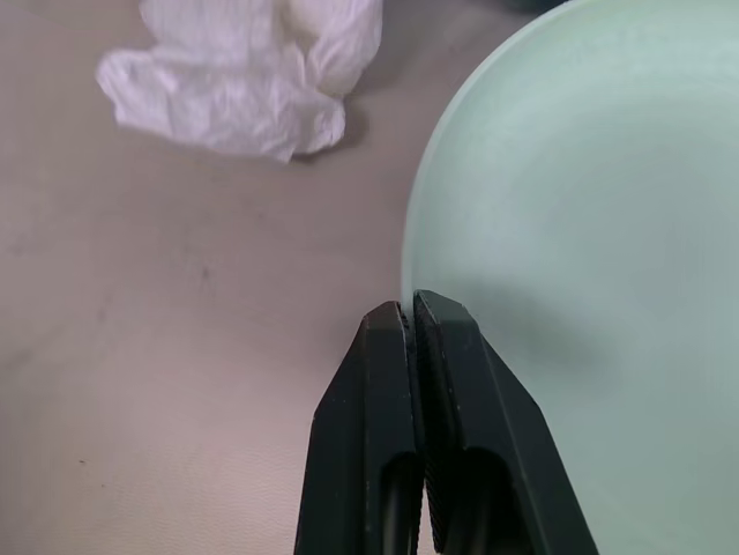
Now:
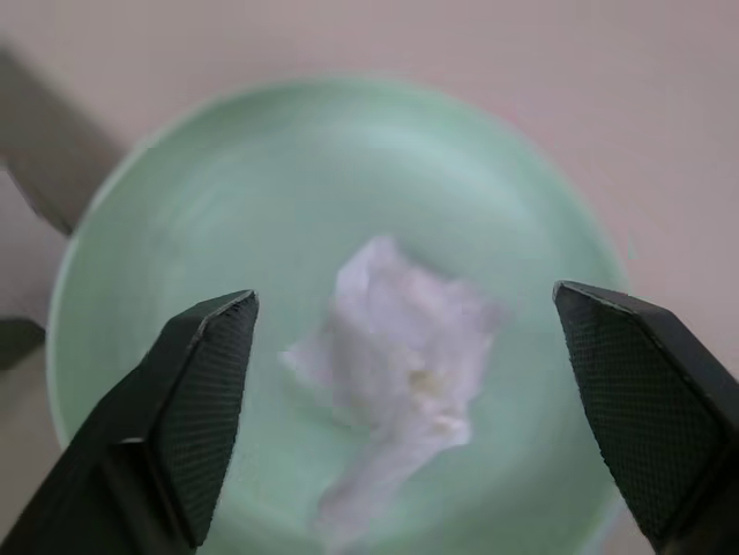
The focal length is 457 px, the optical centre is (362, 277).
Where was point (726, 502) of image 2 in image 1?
on the gripper
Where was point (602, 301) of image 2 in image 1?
on the gripper
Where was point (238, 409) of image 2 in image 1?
on the gripper
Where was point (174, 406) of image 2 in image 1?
on the gripper
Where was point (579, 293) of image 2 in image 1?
on the gripper
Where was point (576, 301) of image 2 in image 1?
on the gripper
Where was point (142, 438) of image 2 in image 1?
on the gripper
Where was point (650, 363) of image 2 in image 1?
on the gripper
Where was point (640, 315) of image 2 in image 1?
on the gripper
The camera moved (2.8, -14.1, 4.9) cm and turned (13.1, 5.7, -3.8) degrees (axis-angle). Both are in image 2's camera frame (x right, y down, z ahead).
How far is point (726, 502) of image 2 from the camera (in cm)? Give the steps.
Same point in image 1: it moves with the camera, so can't triangulate
Depth ≈ 5.7 cm
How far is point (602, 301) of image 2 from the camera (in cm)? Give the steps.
Same point in image 1: it moves with the camera, so can't triangulate
Depth ≈ 8.3 cm
